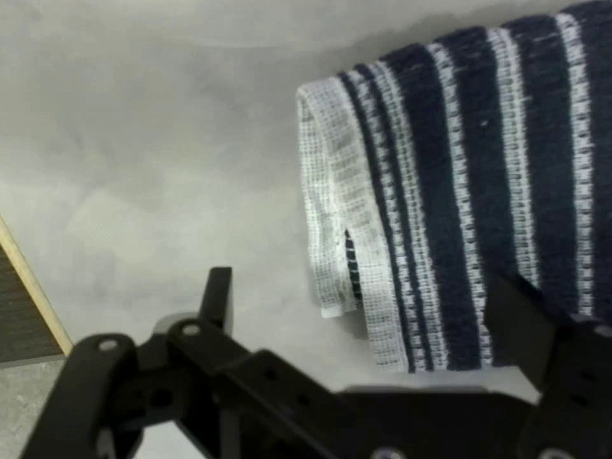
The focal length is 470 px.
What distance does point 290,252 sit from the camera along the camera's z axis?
21.8 cm

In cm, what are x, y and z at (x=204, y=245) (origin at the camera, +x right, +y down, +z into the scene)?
(-4.8, 0.8, 21.7)

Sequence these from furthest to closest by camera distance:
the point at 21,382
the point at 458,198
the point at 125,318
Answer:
the point at 21,382 > the point at 125,318 > the point at 458,198

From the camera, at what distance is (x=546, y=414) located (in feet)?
0.264

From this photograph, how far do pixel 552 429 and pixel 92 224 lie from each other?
19.9 centimetres

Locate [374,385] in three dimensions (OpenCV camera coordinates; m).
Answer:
(0.037, 0.084, 0.255)

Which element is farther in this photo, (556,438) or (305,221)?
(305,221)

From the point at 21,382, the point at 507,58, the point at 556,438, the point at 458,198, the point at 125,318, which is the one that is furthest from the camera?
the point at 21,382

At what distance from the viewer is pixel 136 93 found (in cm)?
18.5

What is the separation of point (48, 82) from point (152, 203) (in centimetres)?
6.4

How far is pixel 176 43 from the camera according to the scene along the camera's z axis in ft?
0.579

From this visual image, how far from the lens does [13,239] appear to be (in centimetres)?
22.0

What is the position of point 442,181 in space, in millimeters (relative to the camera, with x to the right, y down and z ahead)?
(50, -18, 178)

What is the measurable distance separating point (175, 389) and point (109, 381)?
0.073ft

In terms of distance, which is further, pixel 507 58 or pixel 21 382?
pixel 21 382

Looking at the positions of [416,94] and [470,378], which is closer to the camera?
[416,94]

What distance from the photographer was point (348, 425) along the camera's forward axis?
0.248 ft

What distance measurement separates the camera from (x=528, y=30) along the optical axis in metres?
0.158

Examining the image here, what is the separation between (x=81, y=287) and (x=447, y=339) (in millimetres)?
177

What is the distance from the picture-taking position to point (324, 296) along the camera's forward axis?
22.1cm

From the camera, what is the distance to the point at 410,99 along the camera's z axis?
6.41 inches

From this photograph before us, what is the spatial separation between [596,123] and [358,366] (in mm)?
154

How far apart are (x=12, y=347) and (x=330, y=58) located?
1.494 metres
